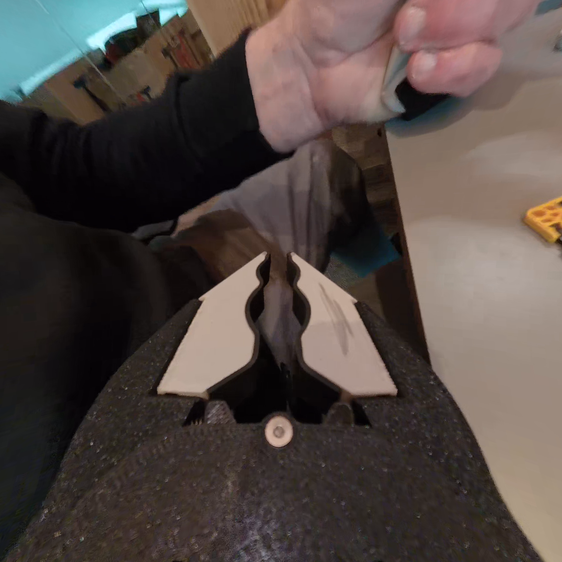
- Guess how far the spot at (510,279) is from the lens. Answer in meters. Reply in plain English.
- The camera sees the spot at (510,279) at a depth of 0.085 meters.
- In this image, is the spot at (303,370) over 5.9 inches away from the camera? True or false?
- false
